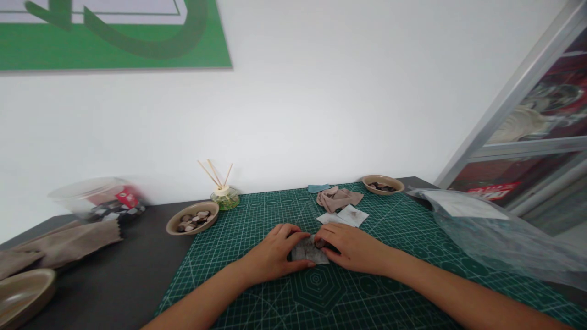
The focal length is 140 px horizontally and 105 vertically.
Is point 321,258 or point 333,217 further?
point 333,217

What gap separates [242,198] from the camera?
1.518 ft

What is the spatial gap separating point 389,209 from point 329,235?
230 mm

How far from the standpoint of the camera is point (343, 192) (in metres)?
0.427

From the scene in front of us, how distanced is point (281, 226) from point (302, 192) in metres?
0.186

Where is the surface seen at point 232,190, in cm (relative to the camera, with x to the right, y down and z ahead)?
(-17.1, 9.6, 42.0)

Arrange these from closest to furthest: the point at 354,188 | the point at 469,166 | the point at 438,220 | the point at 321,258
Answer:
1. the point at 321,258
2. the point at 438,220
3. the point at 354,188
4. the point at 469,166

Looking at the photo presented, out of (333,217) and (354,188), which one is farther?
(354,188)

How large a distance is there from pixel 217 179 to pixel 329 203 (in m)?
0.320

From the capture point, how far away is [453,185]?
0.788m

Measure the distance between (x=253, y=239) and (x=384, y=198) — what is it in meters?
0.391

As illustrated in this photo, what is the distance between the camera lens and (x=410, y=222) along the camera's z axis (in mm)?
344

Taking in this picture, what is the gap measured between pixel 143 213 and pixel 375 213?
2.186 feet

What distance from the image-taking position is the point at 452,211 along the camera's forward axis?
32.7cm

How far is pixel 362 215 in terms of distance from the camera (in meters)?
0.374

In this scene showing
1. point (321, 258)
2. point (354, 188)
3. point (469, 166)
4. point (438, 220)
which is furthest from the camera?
point (469, 166)

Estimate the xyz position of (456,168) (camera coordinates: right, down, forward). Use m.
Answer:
(0.617, 0.013, 0.533)

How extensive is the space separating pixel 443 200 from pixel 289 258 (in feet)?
1.376

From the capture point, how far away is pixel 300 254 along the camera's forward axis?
0.280 metres

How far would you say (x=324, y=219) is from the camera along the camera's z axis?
1.185 feet

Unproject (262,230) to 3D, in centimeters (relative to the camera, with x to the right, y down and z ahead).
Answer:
(-6.8, 20.6, 34.2)

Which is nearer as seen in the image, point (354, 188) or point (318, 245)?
point (318, 245)

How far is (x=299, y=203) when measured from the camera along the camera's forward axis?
43.0 cm
